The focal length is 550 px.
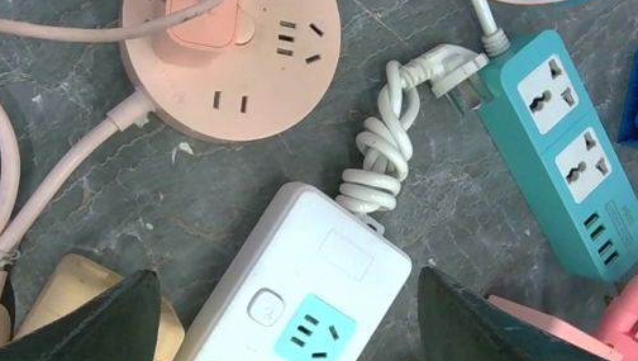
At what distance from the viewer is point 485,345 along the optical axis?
0.097 metres

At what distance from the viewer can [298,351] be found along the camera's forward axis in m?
0.265

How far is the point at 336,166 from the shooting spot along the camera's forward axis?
0.988 feet

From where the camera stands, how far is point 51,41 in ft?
0.801

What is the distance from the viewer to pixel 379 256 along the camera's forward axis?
279mm

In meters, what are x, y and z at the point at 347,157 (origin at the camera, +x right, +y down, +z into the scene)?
(0.015, -0.012, 0.304)

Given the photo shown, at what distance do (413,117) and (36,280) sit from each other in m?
0.204

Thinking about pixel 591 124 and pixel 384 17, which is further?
pixel 591 124

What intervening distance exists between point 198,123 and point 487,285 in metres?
0.211

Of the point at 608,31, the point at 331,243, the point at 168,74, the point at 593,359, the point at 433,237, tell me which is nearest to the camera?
the point at 593,359

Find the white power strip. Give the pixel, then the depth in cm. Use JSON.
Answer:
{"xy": [280, 352], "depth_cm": 26.1}

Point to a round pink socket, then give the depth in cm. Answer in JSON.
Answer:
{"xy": [255, 74], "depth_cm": 25.2}

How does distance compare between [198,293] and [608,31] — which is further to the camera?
[608,31]

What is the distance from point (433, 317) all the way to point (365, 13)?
212 mm

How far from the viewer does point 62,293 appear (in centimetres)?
20.3

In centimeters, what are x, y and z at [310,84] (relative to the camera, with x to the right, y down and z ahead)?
(-0.4, -4.5, 26.2)

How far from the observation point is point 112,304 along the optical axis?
111 mm

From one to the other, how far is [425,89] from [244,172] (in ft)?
0.384

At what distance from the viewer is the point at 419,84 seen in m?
0.320
